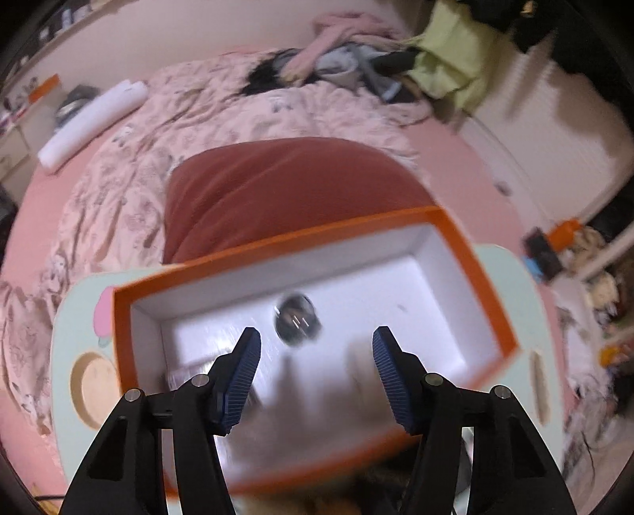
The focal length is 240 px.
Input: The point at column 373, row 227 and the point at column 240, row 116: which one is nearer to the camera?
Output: The point at column 373, row 227.
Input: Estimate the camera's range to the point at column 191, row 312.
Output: Roughly 16.9cm from the viewpoint.
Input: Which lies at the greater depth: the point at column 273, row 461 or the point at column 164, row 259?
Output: The point at column 164, row 259 is the farther one.
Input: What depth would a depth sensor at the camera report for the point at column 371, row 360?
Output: It's about 17.2cm away.
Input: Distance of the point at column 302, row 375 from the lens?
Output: Estimated at 16.3cm.
